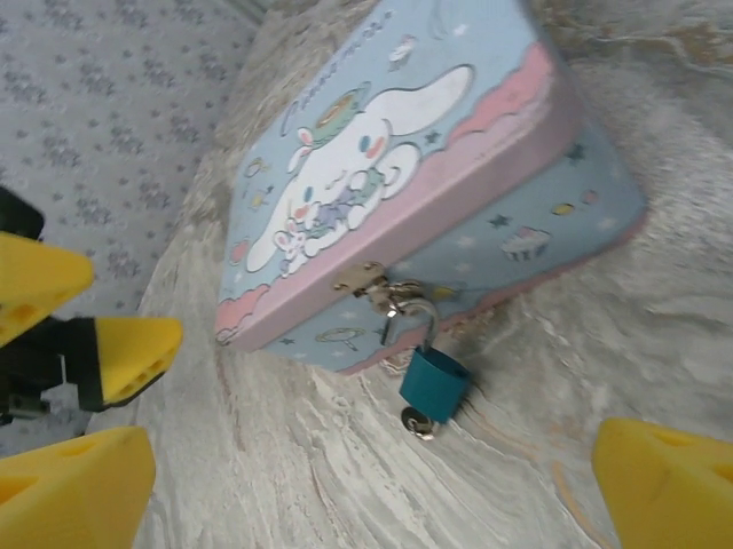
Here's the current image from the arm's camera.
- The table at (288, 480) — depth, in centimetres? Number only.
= 25.0
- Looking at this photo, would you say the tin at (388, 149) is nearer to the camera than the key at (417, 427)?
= Yes
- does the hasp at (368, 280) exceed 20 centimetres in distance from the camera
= No
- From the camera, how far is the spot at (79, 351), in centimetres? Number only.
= 28.7
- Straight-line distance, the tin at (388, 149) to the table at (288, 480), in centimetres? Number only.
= 19.3
